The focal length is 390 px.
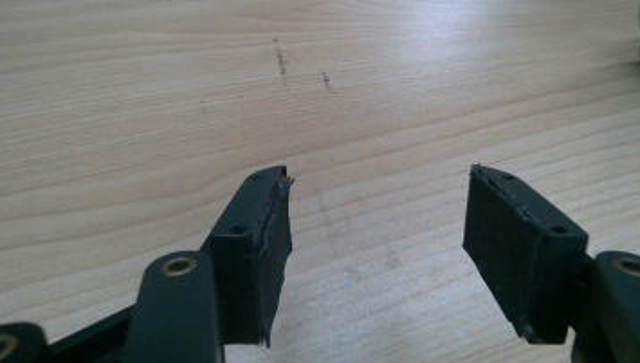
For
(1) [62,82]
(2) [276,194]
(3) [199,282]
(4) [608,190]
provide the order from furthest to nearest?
1. (1) [62,82]
2. (4) [608,190]
3. (2) [276,194]
4. (3) [199,282]

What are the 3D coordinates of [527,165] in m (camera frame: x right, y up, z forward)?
(0.098, 0.008, 0.181)

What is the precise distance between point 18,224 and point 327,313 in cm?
12.7

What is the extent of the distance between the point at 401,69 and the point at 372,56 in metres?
0.02

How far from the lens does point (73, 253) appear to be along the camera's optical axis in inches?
6.09

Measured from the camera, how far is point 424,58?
21.7cm

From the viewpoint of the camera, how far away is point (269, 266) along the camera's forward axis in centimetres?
8.1

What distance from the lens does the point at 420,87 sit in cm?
20.5

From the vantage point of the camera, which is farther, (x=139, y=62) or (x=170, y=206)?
(x=139, y=62)

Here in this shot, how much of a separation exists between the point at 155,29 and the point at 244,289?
199mm

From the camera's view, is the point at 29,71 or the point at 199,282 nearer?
the point at 199,282

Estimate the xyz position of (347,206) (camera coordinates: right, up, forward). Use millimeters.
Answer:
(12, -11, 168)

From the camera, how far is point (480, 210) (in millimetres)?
94

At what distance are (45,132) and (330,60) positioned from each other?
14.2 centimetres

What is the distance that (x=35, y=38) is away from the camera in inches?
8.52

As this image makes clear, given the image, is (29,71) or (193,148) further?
(29,71)

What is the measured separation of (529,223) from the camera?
0.07 meters

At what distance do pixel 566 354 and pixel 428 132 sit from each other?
4.21 inches

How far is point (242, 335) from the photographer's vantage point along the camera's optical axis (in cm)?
7.6

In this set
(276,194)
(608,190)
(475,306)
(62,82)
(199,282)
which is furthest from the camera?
(62,82)

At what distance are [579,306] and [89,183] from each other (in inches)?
7.06

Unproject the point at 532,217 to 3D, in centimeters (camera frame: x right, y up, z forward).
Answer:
(4.2, -0.7, 7.5)

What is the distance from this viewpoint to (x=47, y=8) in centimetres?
22.9
